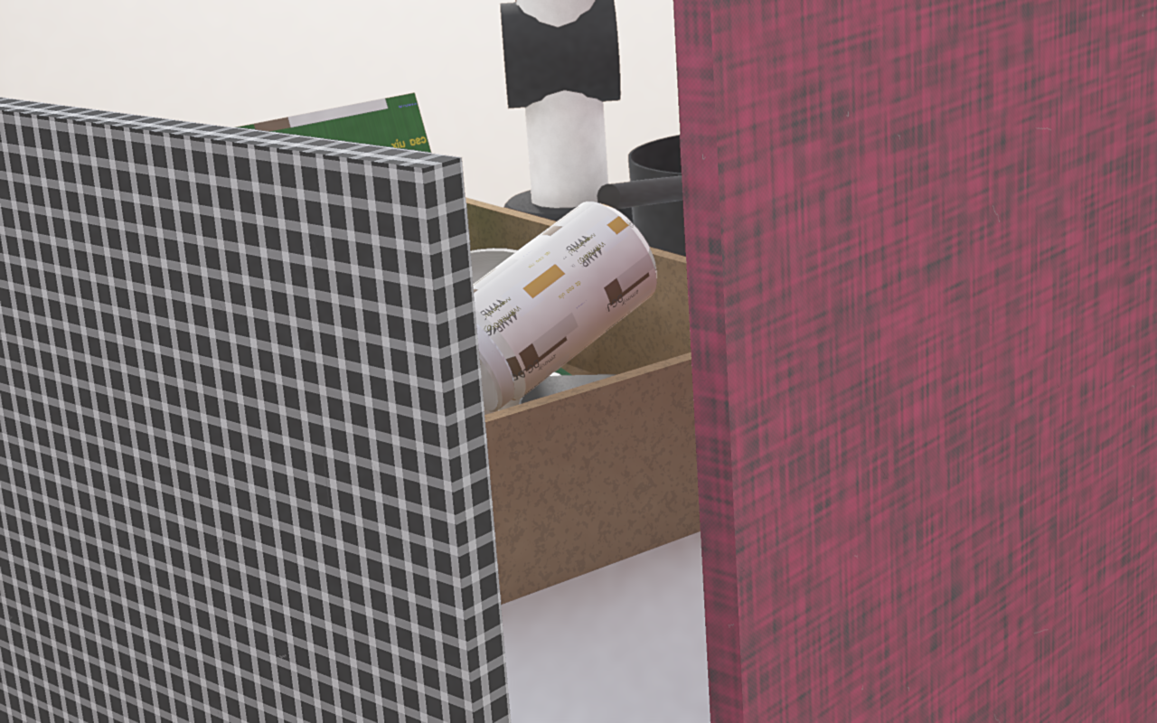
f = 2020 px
Between the jar at pixel (558, 298) and the point at (488, 195), how far is it?
Answer:
about 308 cm
Between the point at (599, 405) and the point at (659, 350), how far is it?
Answer:
about 32 cm
Between the point at (651, 583) and the point at (932, 462), how far is it?
Answer:
about 28 cm
